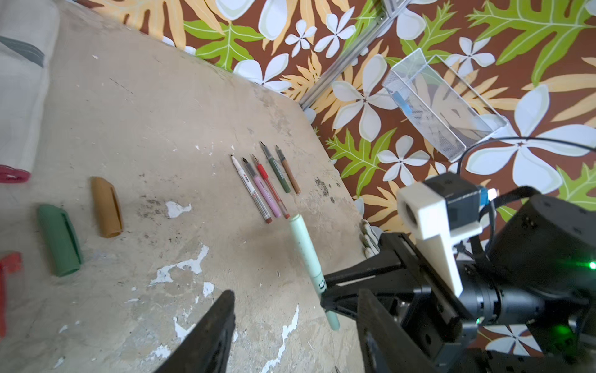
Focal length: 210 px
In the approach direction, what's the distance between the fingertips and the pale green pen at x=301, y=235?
6.0 centimeters
